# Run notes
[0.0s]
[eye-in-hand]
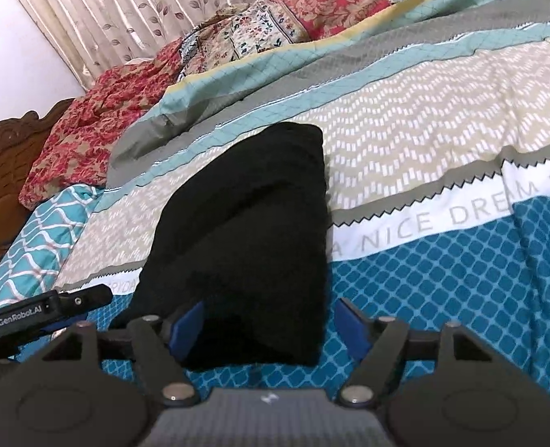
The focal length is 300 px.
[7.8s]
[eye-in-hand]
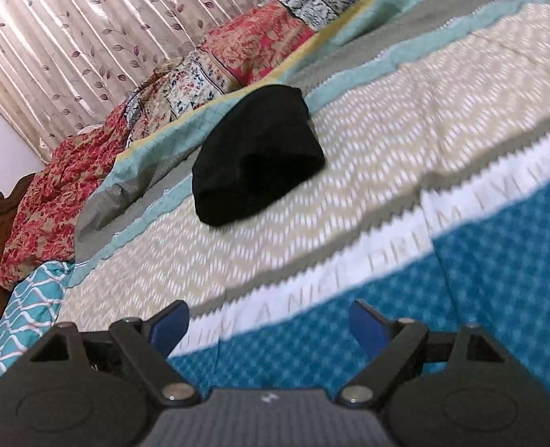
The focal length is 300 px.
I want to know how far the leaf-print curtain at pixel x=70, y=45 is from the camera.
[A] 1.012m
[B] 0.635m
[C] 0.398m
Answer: A
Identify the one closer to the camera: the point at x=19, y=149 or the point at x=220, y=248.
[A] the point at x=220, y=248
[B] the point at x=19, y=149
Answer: A
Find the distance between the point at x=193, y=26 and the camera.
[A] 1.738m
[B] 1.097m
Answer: B
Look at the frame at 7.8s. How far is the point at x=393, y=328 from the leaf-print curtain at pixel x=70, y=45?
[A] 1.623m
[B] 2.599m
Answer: A
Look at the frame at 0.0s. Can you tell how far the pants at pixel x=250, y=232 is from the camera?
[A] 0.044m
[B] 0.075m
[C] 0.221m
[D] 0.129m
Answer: C
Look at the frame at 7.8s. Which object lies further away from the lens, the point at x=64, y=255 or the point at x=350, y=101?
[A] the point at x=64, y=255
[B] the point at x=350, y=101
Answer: A
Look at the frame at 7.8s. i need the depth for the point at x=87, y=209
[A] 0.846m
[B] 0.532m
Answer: A
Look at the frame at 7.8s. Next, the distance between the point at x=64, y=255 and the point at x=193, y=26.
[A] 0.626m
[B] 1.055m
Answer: B
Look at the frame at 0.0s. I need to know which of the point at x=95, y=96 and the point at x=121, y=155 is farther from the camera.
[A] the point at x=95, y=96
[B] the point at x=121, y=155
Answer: A
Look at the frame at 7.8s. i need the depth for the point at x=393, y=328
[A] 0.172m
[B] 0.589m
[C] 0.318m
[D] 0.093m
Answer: D
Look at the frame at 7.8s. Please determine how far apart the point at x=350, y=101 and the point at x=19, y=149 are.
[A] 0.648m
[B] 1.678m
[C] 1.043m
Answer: B
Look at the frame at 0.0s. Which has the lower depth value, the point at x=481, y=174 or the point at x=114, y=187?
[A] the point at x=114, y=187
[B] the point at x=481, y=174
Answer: B
